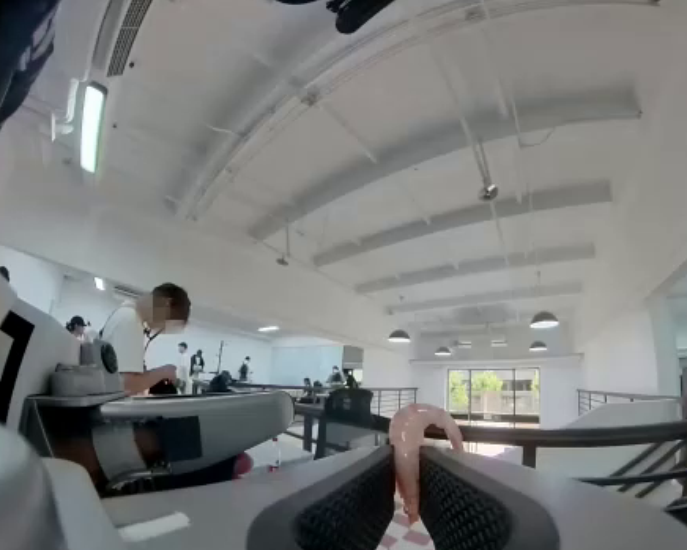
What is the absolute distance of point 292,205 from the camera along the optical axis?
12.273 feet

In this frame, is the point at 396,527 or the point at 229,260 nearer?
the point at 396,527

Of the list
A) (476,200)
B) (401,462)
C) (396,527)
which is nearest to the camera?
(401,462)

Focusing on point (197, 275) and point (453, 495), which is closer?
point (453, 495)

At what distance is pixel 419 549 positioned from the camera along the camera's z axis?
14.04 inches

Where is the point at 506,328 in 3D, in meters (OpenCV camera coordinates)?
(4.173, 1.268, 5.084)

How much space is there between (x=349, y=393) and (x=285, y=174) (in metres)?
2.915

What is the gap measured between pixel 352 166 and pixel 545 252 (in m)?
3.736

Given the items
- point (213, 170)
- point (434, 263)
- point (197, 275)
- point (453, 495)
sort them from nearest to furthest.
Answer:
point (453, 495)
point (213, 170)
point (197, 275)
point (434, 263)

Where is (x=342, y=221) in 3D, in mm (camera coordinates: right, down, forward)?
(-27, -892, 4087)

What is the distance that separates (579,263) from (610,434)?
4.541m

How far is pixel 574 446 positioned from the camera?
18.97 inches

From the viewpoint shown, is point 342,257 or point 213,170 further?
point 342,257

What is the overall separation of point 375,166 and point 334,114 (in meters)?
0.797

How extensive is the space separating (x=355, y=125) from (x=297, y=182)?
1151 mm

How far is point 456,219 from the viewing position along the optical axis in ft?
11.308

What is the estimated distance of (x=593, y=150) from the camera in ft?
5.613

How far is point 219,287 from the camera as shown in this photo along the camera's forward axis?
13.798 ft

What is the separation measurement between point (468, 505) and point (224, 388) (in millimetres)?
2806

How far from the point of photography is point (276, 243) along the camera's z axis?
4605 millimetres

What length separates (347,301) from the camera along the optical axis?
19.281ft

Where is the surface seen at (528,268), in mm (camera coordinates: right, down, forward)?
(3554, -282, 3801)

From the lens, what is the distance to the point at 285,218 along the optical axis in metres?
3.863
